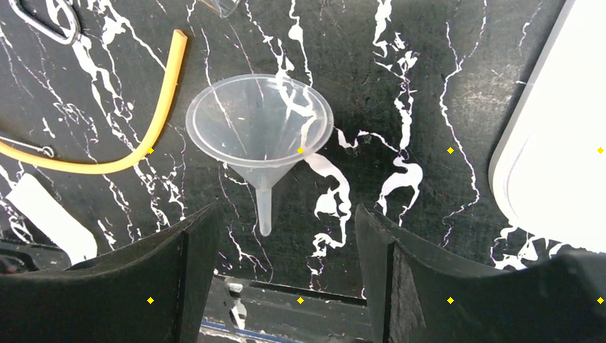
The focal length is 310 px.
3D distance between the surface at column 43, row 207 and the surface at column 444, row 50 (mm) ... 348
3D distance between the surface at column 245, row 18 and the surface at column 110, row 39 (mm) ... 90
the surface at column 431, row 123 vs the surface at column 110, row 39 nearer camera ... surface at column 431, row 123
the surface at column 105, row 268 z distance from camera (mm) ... 73
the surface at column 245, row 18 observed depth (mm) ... 151
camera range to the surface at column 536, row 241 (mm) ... 160
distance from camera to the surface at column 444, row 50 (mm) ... 132
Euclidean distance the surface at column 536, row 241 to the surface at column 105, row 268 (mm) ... 190
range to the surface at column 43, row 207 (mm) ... 284
